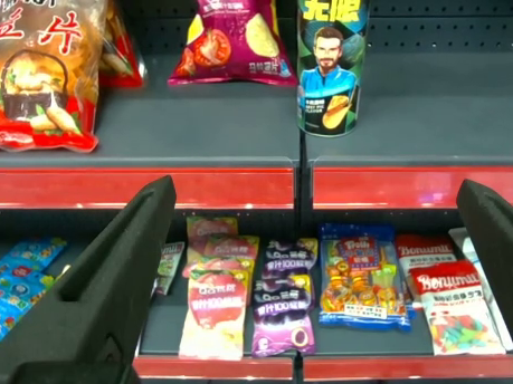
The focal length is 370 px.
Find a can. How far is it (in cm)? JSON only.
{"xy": [332, 18], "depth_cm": 30.9}
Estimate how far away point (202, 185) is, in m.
0.34
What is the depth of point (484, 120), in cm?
40.7
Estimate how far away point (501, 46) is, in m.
0.56
